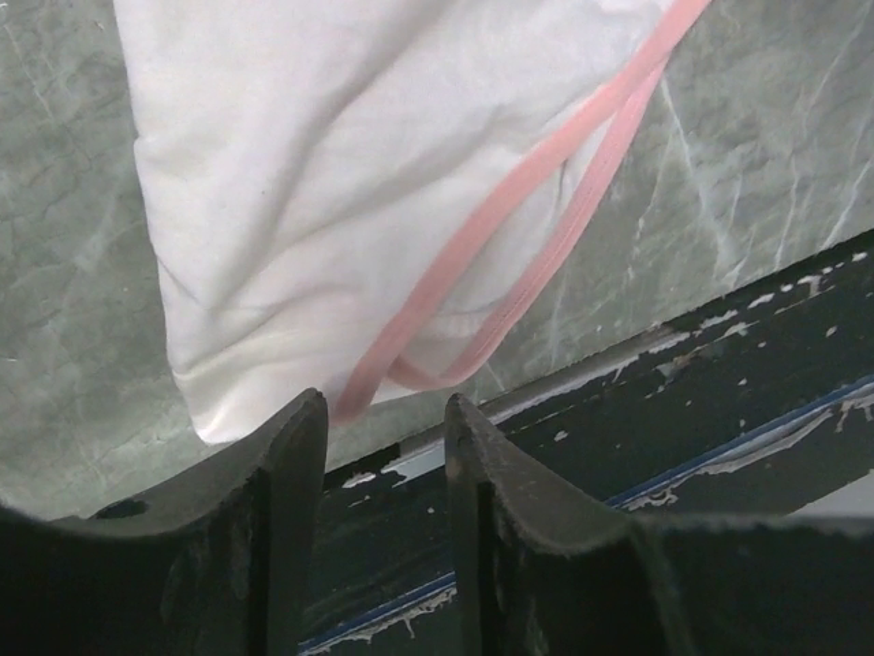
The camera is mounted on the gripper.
Query: Distance the end effector must still advance to come level with the garment at pixel x=383, y=142? In cm, please. Format: JSON
Result: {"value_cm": 5.3}
Query: What's the sideways correction so the jaws line up with the garment at pixel x=383, y=142? In cm, please. Format: JSON Positive means right.
Result: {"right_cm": -0.1}
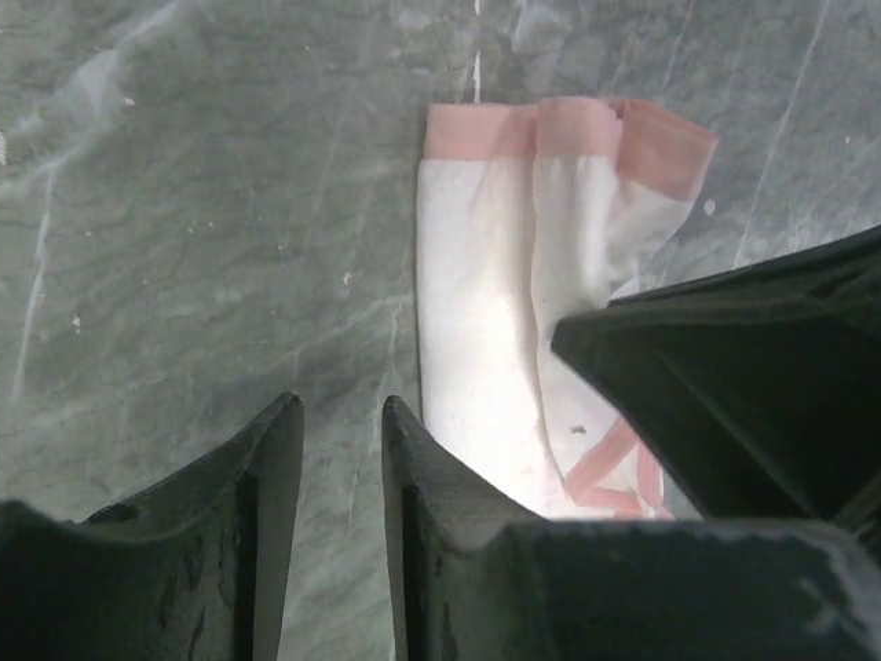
Query: Distance the end effector must still advance to come level with the garment at pixel x=558, y=178? In cm, please. Format: JSON
Result: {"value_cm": 6.9}
Query: What's the sideways correction so the jaws line up with the garment at pixel x=558, y=178? In cm, please. Format: JSON Use signs: + is right.
Result: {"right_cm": 6.4}
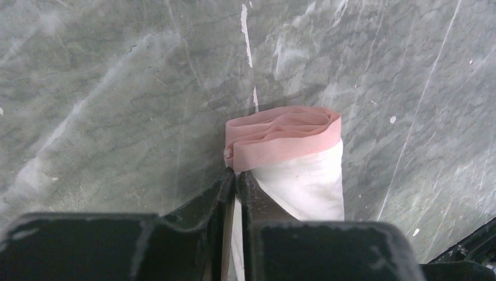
Query: Distance the end effector must still advance to come level with the cloth at pixel x=283, y=140? In cm, please. Format: JSON
Result: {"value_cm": 0.8}
Query: What's the sideways correction so the jaws line up with the cloth at pixel x=283, y=140? In cm, please. Format: JSON Count right as positive.
Result: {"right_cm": 2.6}
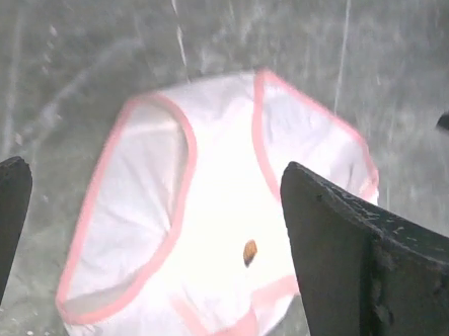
Query: Distance the end effector must still advance to come level with the garment at pixel x=161, y=295? In cm, please. Format: JSON
Result: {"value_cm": 2.2}
